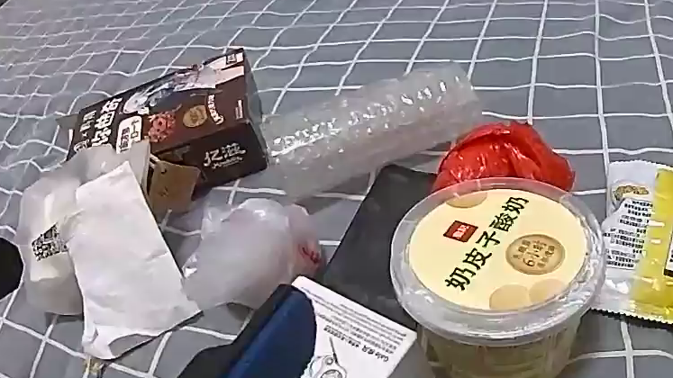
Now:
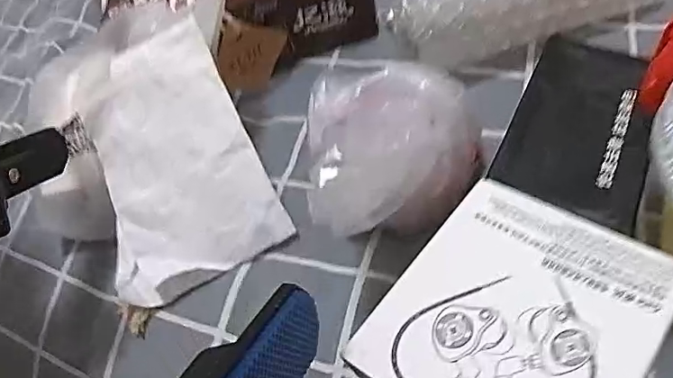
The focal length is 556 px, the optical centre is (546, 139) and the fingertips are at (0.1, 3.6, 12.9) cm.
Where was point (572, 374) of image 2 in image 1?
out of view
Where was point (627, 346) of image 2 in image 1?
out of view
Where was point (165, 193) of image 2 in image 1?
[113, 282]
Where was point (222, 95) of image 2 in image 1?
[149, 218]
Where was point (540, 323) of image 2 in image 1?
[316, 365]
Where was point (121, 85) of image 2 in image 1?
[83, 207]
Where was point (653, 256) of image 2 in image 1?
[393, 326]
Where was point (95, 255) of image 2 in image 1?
[68, 324]
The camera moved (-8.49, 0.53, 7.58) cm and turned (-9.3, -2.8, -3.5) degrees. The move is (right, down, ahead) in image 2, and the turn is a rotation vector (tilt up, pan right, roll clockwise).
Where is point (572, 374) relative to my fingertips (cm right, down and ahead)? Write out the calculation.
Match in image 1: out of view, so can't triangulate
Depth by eye ≈ 12.5 cm
Right of the camera ≈ 0.6 cm
Down from the camera ≈ 5.7 cm
Offset = (right, down, depth) - fingertips = (0.6, 5.7, 12.5) - (0.1, 3.6, 12.9) = (0.5, 2.1, -0.4) cm
If I closed now, would that point be between the fingertips? no
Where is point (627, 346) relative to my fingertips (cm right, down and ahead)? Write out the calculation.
Match in image 1: out of view, so can't triangulate
Depth by eye ≈ 13.0 cm
Right of the camera ≈ 2.0 cm
Down from the camera ≈ 5.1 cm
Offset = (right, down, depth) - fingertips = (2.0, 5.1, 13.0) - (0.1, 3.6, 12.9) = (1.9, 1.5, 0.1) cm
If I closed now, would that point be between the fingertips? maybe
